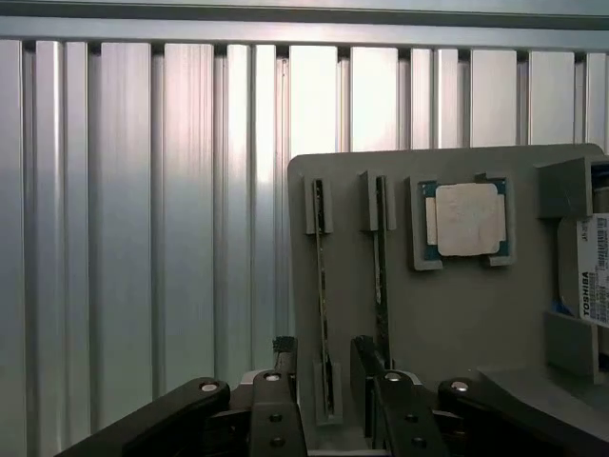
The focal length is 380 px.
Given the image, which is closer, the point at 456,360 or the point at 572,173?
the point at 572,173

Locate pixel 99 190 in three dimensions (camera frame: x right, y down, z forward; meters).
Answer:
(-0.129, -0.027, 0.234)

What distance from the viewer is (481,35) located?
0.797ft

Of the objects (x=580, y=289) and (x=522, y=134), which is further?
(x=522, y=134)

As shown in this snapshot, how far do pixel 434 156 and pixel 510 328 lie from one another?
0.120 meters

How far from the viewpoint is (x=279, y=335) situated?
0.783 ft

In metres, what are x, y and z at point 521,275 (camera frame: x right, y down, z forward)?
(0.139, 0.027, 0.237)

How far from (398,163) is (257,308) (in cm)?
12.8

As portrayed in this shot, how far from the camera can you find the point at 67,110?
23.3cm

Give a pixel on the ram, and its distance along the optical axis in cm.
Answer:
[323,276], 22.5 cm

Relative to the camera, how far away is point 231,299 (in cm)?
23.7

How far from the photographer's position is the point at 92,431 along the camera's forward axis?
9.19 inches

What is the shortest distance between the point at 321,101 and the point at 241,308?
142 millimetres

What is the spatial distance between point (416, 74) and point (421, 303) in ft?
0.483

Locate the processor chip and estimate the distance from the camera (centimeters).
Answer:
(466, 219), 22.2 centimeters

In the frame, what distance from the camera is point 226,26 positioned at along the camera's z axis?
237 mm

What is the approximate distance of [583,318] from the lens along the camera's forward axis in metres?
0.212

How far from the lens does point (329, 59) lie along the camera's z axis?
240mm
